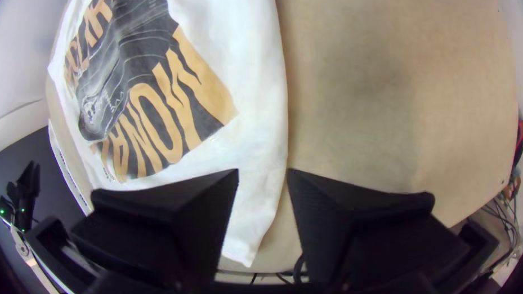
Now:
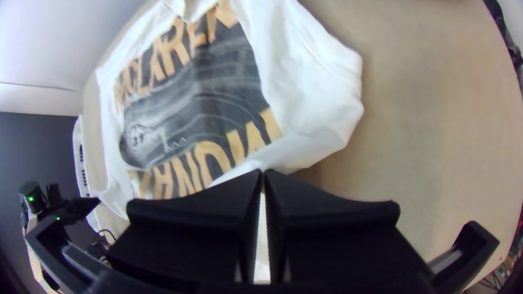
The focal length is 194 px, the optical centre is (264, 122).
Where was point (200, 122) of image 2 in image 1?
[127, 67]
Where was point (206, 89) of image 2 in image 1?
[128, 33]
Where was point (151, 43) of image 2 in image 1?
[82, 16]
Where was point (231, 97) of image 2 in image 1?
[149, 31]
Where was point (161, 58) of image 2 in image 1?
[91, 25]
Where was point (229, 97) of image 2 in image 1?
[147, 32]
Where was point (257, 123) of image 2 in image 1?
[173, 46]
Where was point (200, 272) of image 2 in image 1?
on the gripper
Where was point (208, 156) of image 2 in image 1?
[140, 98]
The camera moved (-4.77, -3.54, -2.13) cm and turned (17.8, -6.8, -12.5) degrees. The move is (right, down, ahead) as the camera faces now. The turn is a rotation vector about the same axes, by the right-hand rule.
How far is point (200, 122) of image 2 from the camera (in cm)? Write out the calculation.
In image 1: (127, 67)
Lens distortion: too large to triangulate
Depth by eye ≈ 24.2 cm
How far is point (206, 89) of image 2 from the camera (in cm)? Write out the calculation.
In image 1: (128, 33)
Lens distortion: too large to triangulate
Depth by eye ≈ 24.3 cm
